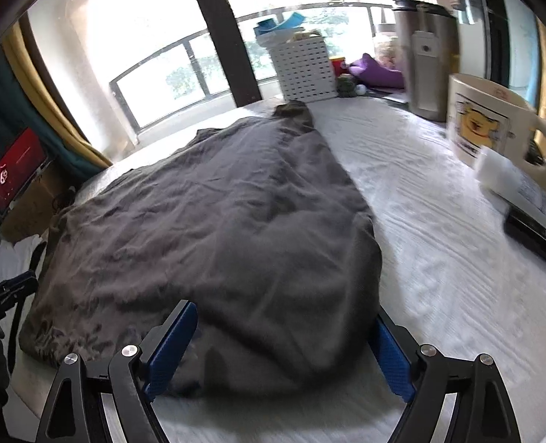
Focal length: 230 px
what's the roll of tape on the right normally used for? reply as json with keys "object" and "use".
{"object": "roll of tape", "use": "sticking or sealing things together"}
At what distance from the camera does the white basket at pixel x=303, y=70 appear?
31 centimetres
Is the spot at x=336, y=267 less than 5.5 centimetres away from where the picture was taken? Yes or no?
no
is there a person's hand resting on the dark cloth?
no, there's no hand on the cloth.
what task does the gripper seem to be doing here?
folding or spreading a dark cloth
camera to the spot at x=292, y=89 distance pls
34 centimetres
